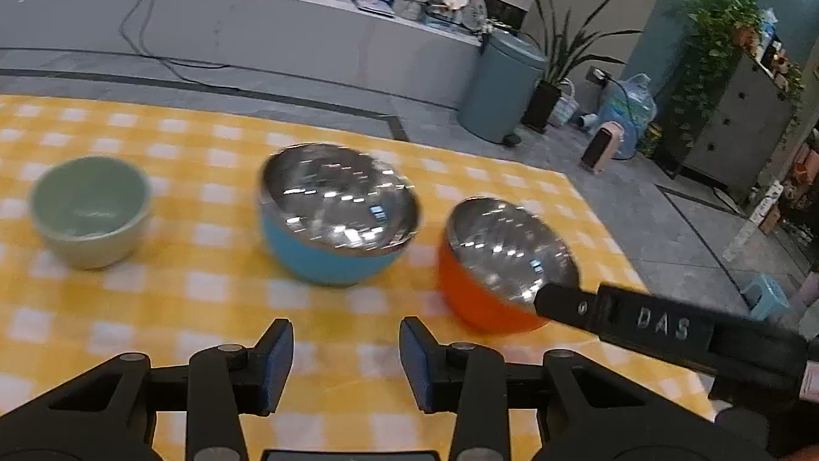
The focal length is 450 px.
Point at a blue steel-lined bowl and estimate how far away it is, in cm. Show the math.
Location: (337, 214)
Edges: (258, 214), (420, 214)
Size in pixels = 420 - 258 = 162 px
Actual size ≈ 12.7 cm
Distance from the camera = focal length · actual size / size in pixels = 450 · 12.7 / 162 = 35.3 cm
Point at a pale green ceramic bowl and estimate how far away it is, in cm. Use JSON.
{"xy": [91, 219], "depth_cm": 32.2}
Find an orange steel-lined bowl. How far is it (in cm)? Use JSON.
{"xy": [504, 265], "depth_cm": 38.3}
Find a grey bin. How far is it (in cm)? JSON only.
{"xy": [504, 85], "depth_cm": 157.6}
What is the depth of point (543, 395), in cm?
8.9
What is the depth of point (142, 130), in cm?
45.2
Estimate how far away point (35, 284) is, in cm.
27.4
